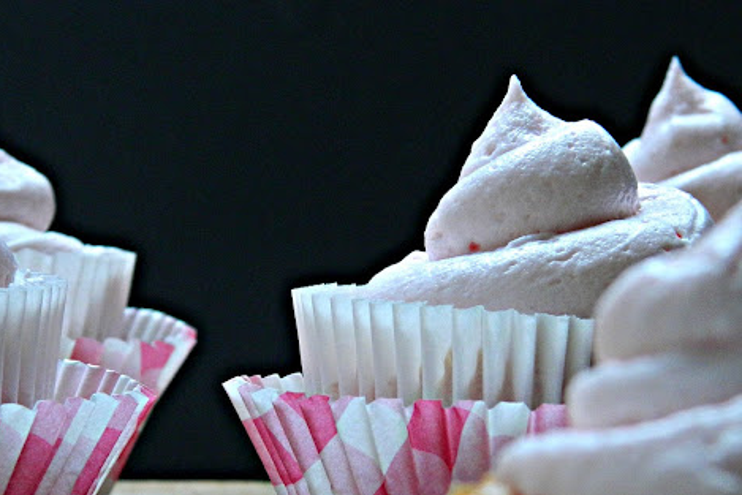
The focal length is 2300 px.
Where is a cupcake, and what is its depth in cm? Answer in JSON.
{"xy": [450, 362], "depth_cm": 33.1}
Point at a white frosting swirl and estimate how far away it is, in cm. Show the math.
Pixel: (538, 220)
Edge pixels: (358, 293), (687, 195)
Span in the image = sqrt((687 - 358)^2 + (293 - 195)^2) = 343 px
True span: about 5.1 cm
Depth = focal length * true span / span in the image = 2300 * 5.1 / 343 = 34.2 cm
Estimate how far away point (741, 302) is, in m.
0.252
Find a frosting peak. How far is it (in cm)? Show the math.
Pixel: (530, 182)
Edge pixels: (426, 226), (619, 149)
Span in the image = sqrt((619 - 426)^2 + (226 - 149)^2) = 208 px
True span: about 3.1 cm
Depth = focal length * true span / span in the image = 2300 * 3.1 / 208 = 34.3 cm
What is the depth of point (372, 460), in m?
0.329
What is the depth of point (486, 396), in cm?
33.0
